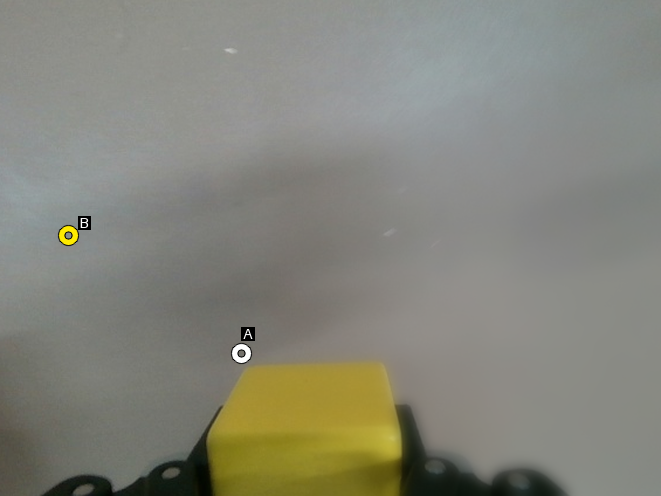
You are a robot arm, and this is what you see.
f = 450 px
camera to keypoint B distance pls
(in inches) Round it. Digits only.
14

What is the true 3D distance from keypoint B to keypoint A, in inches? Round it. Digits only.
7

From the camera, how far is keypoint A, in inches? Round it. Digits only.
15

